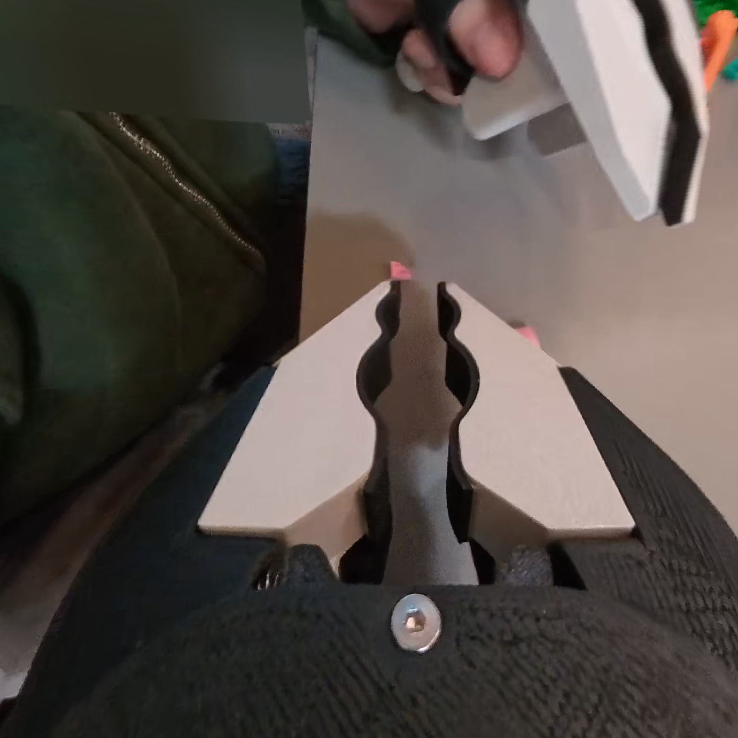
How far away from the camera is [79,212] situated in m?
0.145

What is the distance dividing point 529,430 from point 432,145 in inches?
6.45

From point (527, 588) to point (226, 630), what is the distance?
3.6 cm

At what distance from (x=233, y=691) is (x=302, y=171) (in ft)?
1.065

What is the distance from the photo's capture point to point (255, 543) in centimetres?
6.8

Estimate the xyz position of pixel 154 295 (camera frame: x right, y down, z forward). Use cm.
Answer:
(-8.0, -3.0, 17.5)

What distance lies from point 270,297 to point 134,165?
0.400 feet

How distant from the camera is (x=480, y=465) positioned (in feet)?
0.242

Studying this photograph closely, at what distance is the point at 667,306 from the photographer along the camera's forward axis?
6.27 inches

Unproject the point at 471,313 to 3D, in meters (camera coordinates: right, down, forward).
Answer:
(0.028, -0.015, 0.111)

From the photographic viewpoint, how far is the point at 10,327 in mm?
144

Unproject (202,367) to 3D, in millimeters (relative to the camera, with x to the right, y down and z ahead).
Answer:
(-76, -3, 215)

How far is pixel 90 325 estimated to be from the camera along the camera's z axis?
0.528ft

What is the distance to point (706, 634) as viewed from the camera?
0.051 m

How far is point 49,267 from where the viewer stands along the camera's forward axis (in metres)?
0.145

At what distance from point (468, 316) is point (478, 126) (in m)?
0.075

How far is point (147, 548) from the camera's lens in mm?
69

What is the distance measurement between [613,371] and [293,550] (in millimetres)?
139
